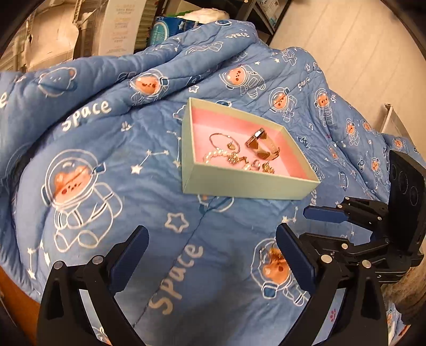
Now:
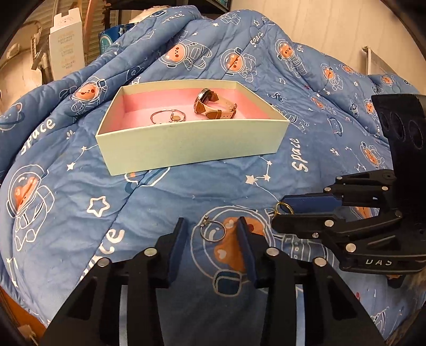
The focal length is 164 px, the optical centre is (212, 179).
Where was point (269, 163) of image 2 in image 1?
[296, 208]
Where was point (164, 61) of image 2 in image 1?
[224, 80]
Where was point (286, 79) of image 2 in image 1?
[314, 125]
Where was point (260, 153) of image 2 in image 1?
[291, 199]
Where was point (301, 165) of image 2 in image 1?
hidden
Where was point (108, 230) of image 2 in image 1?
[186, 245]
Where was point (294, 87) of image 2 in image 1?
[319, 134]
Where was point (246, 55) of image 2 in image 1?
[291, 96]
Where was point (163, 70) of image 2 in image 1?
[221, 89]
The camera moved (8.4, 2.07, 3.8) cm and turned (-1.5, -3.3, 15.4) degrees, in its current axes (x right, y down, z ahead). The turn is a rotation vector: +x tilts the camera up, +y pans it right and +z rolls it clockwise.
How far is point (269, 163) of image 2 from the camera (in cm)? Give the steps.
Same point in image 1: (296, 208)
Lens distortion: too large to triangulate
Estimated depth ~ 18.3 cm
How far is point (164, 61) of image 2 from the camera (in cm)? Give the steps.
Same point in image 1: (224, 80)
Lens distortion: too large to triangulate
Estimated depth ~ 26.2 cm
